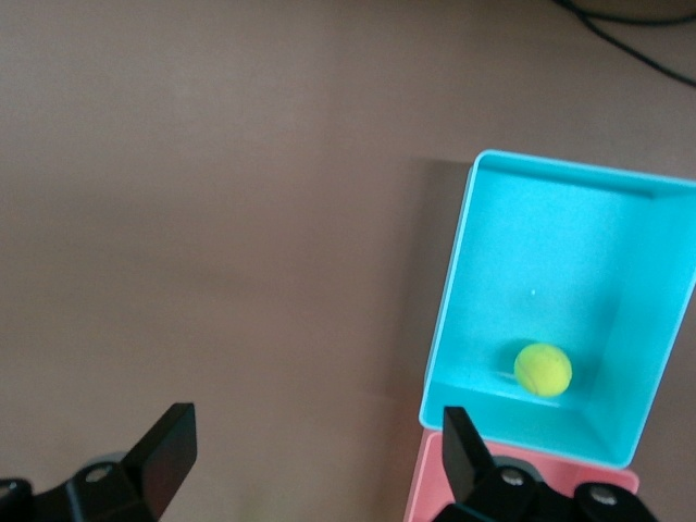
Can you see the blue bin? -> Yes.
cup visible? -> No.
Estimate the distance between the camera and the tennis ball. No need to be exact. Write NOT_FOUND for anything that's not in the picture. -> Roughly 51 centimetres.
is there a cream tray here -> No.
